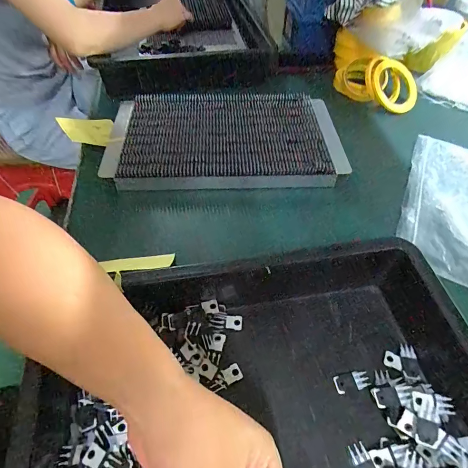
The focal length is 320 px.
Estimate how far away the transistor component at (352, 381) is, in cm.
31.7
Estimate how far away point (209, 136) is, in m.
0.525
